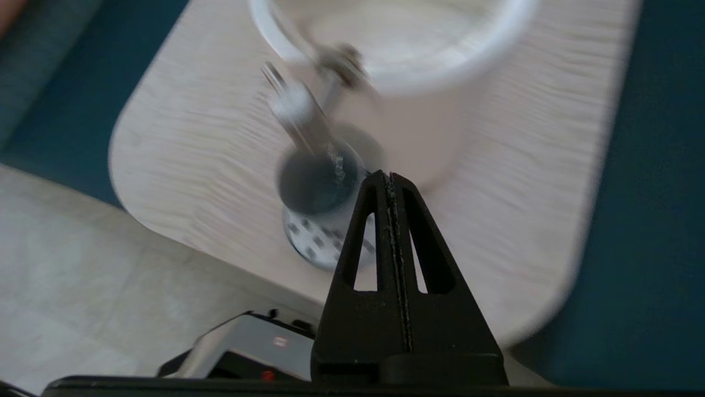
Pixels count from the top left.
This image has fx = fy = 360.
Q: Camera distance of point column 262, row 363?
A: 90.2cm
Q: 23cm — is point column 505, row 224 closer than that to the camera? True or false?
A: False
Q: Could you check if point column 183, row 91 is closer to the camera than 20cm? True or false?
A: False
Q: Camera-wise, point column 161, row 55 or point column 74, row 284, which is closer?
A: Point column 161, row 55
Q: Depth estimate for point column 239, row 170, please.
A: 48.6cm
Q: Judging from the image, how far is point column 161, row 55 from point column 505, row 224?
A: 56.6cm
